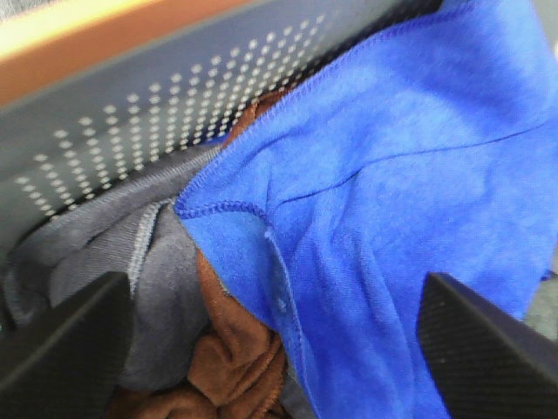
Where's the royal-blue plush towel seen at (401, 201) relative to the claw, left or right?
The answer is right.
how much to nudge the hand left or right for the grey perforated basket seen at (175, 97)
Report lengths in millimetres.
It comes to 46 mm left.
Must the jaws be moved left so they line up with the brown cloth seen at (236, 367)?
Yes
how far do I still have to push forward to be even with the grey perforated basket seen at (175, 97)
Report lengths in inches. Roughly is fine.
About 4 in along the axis.
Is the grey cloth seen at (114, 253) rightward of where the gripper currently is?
No
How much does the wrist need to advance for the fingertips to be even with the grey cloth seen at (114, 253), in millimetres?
About 98 mm along the axis.
